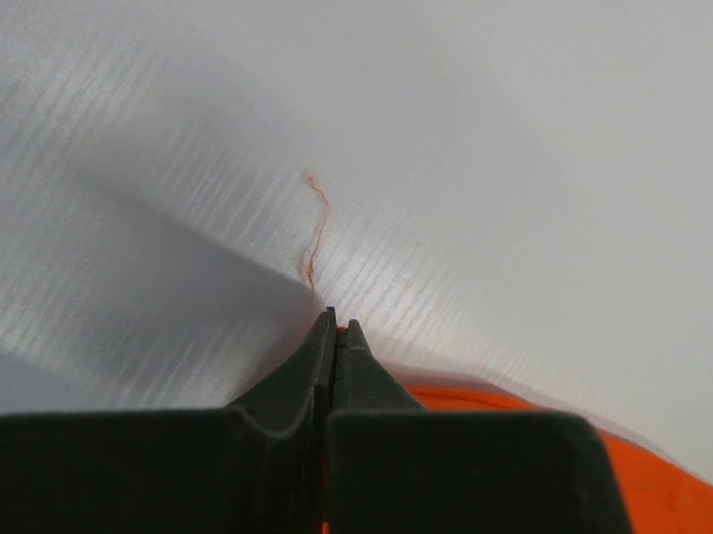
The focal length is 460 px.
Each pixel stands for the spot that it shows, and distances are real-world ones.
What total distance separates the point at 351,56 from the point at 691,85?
167 mm

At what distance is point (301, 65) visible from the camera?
140mm

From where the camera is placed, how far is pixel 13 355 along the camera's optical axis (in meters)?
0.127

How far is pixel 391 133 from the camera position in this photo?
15.6 centimetres

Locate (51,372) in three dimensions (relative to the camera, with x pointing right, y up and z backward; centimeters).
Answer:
(-8.7, -3.0, -13.1)

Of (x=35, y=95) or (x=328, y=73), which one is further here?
(x=328, y=73)

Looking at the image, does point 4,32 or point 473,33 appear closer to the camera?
point 4,32

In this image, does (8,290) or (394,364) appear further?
(394,364)

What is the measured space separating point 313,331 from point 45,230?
77 millimetres

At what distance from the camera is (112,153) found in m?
0.126

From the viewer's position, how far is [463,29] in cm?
15.9

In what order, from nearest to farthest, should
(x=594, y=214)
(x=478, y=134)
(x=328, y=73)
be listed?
(x=328, y=73)
(x=478, y=134)
(x=594, y=214)

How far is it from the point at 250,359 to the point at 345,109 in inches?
3.45

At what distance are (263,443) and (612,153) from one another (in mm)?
207

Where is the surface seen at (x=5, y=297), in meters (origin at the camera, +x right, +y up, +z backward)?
(-0.094, -0.008, -0.123)

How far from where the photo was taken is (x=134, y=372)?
14.0 centimetres

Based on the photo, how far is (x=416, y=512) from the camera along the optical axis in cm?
2.9

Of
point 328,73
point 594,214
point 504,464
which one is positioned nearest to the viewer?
point 504,464

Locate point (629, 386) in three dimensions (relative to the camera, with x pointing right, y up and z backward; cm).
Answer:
(14.2, -6.2, -23.5)

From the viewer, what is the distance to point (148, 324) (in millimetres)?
139

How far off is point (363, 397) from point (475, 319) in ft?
0.370

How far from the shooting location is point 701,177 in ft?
0.733

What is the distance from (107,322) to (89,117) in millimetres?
57
